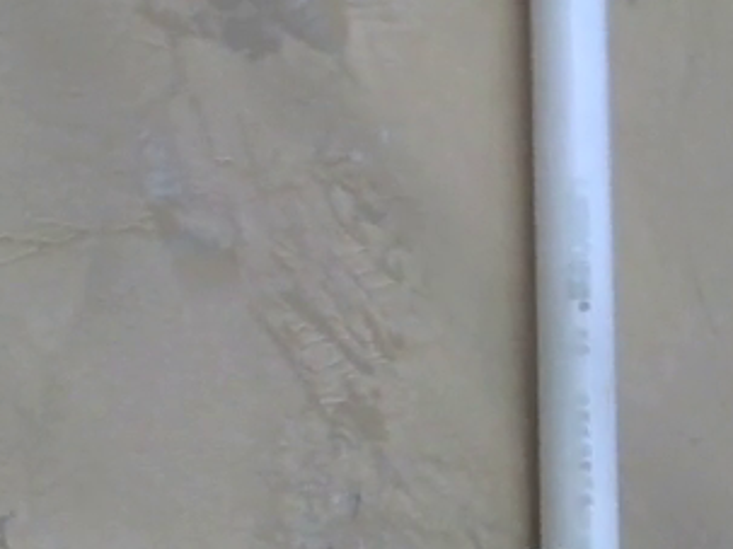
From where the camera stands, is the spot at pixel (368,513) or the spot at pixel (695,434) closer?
spot at pixel (368,513)
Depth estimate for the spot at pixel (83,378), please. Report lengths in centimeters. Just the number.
29.7
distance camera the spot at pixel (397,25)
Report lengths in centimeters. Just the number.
36.4
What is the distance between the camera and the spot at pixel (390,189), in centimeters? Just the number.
35.7
